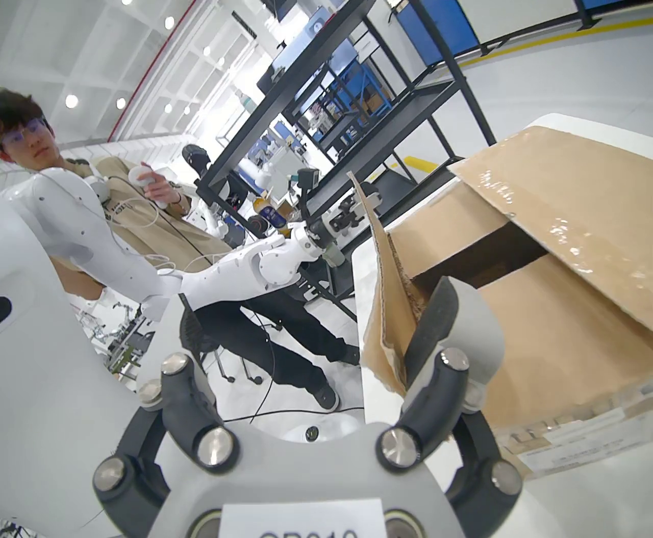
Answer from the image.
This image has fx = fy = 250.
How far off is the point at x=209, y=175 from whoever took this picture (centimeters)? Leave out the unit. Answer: 76.4
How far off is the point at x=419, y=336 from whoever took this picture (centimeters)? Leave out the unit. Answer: 9.5
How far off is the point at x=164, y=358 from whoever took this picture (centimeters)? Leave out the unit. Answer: 8.4
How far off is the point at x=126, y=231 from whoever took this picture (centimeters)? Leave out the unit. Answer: 78.0
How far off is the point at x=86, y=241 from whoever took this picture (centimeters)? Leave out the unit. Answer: 42.1
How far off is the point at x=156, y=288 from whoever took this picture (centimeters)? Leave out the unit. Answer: 54.9
